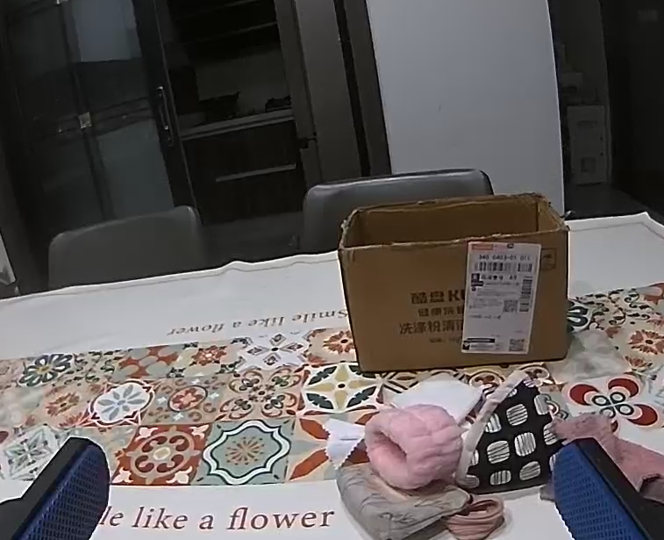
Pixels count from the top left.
1. I need the actual distance from the spot at <446, 238> to the spot at <274, 350>, not the on-screen one. [cm] No need to be exact. Just the number.
26
2. Give me the depth of the spot at <62, 139>. [cm] No need to be exact. Just the number.
185
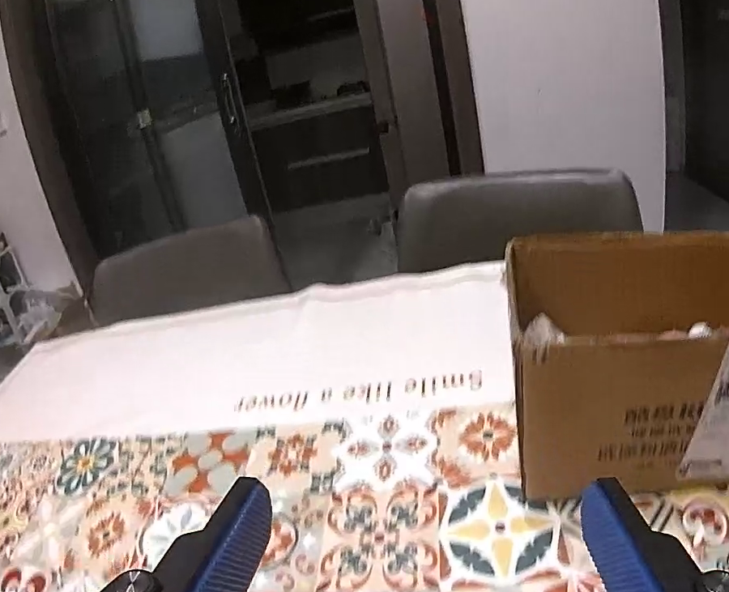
3. I need the actual distance from the spot at <105, 181> to the spot at <183, 118>, not the on-screen one. [cm] No need to be exact. Just the number.
43
4. Give me the depth of the spot at <430, 481>. [cm] No need to be exact. Just the number.
37
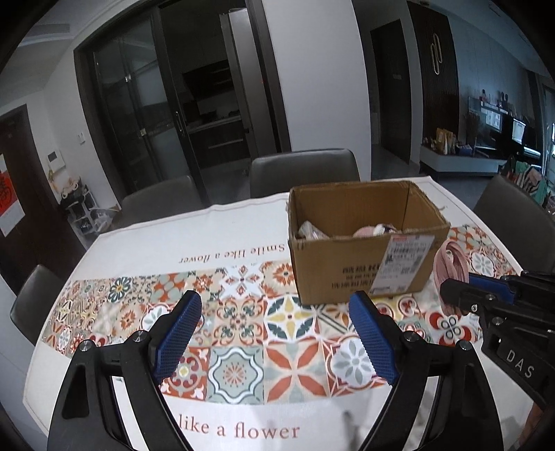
5. I need the actual distance from the spot at <390, 336> to the spot at <266, 263>, not the on-screen one. [cm] No need to be exact. Just the number.
38
6. Give me the depth of the spot at <242, 284>. [cm] No need to be exact. Just the number.
41
